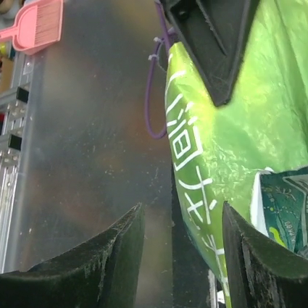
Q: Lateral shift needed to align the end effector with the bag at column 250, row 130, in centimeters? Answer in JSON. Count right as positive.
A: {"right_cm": 4.6}
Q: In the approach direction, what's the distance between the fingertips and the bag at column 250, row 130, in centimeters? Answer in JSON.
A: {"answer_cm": 7.2}
